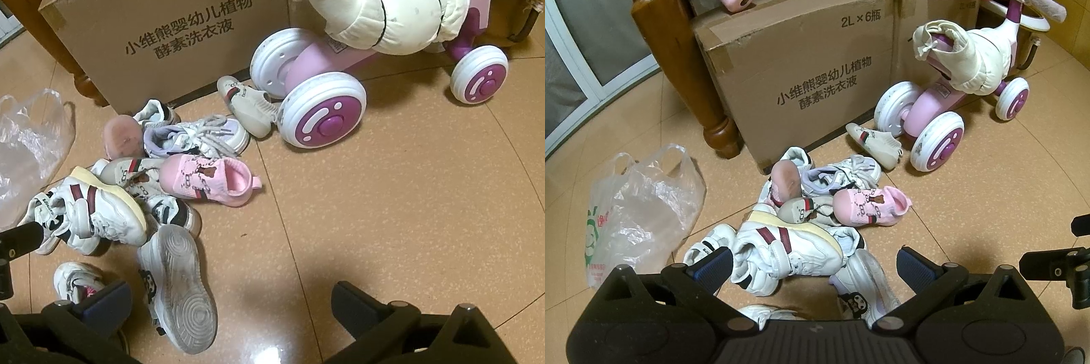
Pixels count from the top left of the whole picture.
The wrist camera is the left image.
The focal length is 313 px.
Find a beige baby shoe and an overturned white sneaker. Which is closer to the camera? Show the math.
Beige baby shoe: at (249, 106), depth ≈ 46.5 cm
Overturned white sneaker: at (180, 290), depth ≈ 38.0 cm
Compare the depths: 38.0 < 46.5
Answer: overturned white sneaker
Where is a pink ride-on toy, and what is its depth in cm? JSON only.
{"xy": [322, 66], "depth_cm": 37.9}
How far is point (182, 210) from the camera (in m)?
0.430
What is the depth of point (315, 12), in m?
0.427
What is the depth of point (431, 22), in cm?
27.4
